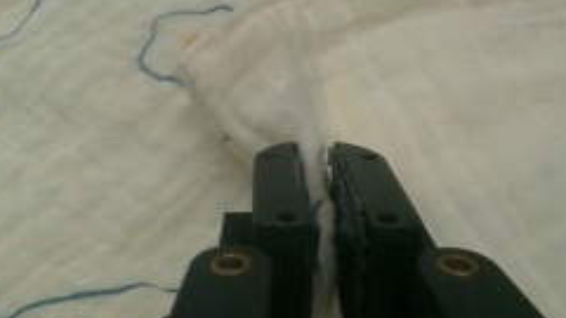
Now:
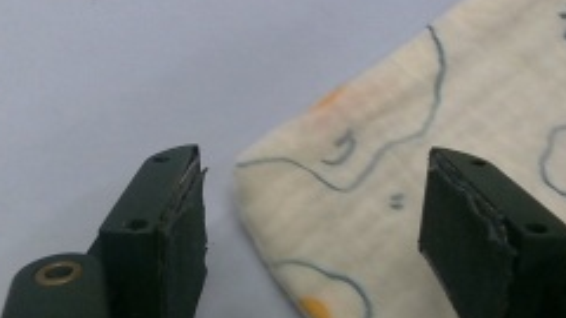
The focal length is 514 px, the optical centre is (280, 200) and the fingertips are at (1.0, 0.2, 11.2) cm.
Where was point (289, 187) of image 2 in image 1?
out of view
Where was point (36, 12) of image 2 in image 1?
out of view
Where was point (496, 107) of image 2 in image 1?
[101, 2]
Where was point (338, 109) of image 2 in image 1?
out of view
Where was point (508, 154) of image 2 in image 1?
[105, 48]
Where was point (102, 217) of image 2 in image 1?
out of view
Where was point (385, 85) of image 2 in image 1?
out of view
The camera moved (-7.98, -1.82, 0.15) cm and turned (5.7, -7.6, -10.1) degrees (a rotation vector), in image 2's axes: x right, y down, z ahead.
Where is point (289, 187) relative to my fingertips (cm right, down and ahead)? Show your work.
Match in image 1: out of view, so can't triangulate
Depth ≈ 12.9 cm
Right of the camera = (x − centre x) × depth ÷ focal length = (289 − 280) × 12.9 ÷ 514 = 0.2 cm
Down from the camera = (y − centre y) × depth ÷ focal length = (187 − 200) × 12.9 ÷ 514 = -0.3 cm
Offset = (right, down, depth) − fingertips = (0.2, -0.3, 12.9) − (1.0, 0.2, 11.2) = (-0.8, -0.5, 1.7) cm
Would closing now pinch that exact spot? no
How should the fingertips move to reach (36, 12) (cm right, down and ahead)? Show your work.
Match in image 1: out of view, so can't triangulate
Depth ≈ 15.4 cm
Right of the camera = (x − centre x) × depth ÷ focal length = (36 − 280) × 15.4 ÷ 514 = -7.3 cm
Down from the camera = (y − centre y) × depth ÷ focal length = (12 − 200) × 15.4 ÷ 514 = -5.6 cm
Offset = (right, down, depth) − fingertips = (-7.3, -5.6, 15.4) − (1.0, 0.2, 11.2) = (-8.3, -5.8, 4.2) cm
Would closing now pinch that exact spot? no
